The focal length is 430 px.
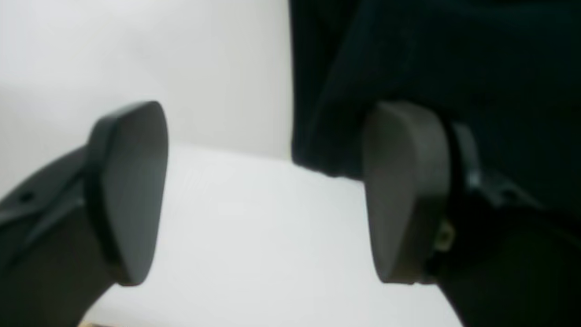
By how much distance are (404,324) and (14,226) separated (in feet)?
0.58

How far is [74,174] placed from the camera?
8.4cm

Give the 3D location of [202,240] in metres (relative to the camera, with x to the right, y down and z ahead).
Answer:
(-0.046, 0.040, 0.223)

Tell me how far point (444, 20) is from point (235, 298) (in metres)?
0.16

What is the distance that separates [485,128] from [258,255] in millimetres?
120

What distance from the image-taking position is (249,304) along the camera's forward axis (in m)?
0.22

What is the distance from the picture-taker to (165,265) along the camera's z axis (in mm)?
230

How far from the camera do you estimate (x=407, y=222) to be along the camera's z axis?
0.09 m

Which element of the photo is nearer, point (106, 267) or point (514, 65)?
point (106, 267)

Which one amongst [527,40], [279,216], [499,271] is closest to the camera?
[499,271]

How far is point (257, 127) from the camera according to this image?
0.21m

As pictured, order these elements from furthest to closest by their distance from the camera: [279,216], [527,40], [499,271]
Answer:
[279,216], [527,40], [499,271]

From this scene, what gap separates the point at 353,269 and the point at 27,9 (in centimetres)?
22.6

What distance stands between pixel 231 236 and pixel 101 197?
0.463ft

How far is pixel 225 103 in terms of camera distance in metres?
0.21

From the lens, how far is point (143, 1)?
0.21 metres

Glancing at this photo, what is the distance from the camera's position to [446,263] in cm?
8.9

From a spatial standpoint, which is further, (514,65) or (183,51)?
(183,51)

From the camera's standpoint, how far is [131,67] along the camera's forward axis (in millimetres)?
220

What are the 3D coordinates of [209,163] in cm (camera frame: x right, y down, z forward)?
(-4.2, 0.0, 21.6)

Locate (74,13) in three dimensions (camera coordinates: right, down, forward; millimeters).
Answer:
(-117, -81, 225)

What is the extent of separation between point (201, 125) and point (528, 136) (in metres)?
0.14
